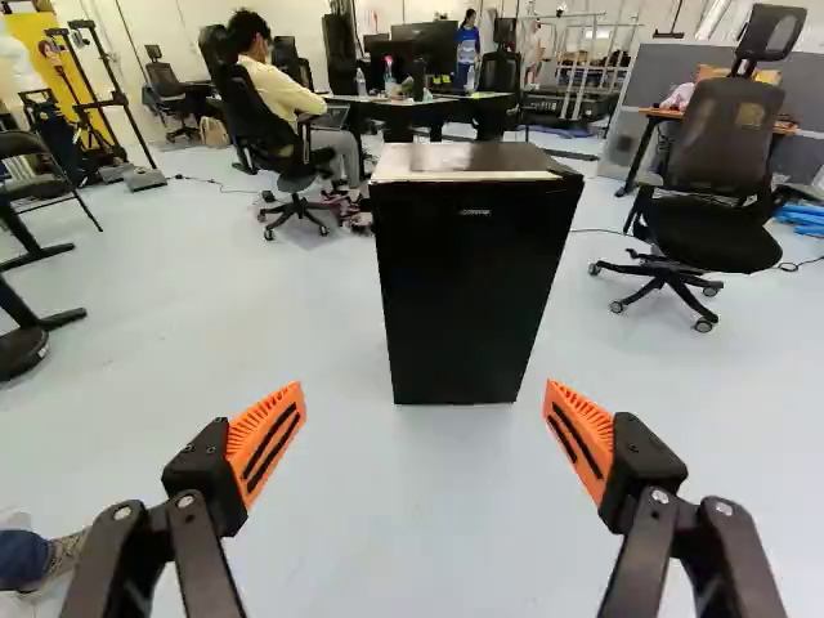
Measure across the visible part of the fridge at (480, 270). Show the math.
Physical size ≈ 45.9 cm
Opposite edges: (379, 270), (556, 270)
Size in the image = 556 - 379 = 177 px
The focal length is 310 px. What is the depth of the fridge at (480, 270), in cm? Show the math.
Distance from the camera = focal length * physical size / size in the image = 310 * 45.9 / 177 = 80.4 cm
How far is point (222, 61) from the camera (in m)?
1.536
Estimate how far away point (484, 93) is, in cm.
250.9
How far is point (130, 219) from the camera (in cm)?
267.0
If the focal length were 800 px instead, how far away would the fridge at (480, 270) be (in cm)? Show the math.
Distance from the camera = focal length * physical size / size in the image = 800 * 45.9 / 177 = 207.5 cm
